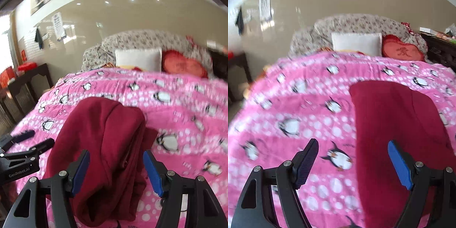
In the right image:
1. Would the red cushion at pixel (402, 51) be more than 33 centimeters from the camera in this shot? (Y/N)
Y
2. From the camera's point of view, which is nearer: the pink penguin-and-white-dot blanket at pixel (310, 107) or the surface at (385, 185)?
the surface at (385, 185)
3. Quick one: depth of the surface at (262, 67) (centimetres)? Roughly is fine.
roughly 124 centimeters
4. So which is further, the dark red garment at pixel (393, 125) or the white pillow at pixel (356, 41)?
the white pillow
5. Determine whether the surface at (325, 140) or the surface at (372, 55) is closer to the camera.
the surface at (325, 140)
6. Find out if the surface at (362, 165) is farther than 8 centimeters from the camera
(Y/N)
Y
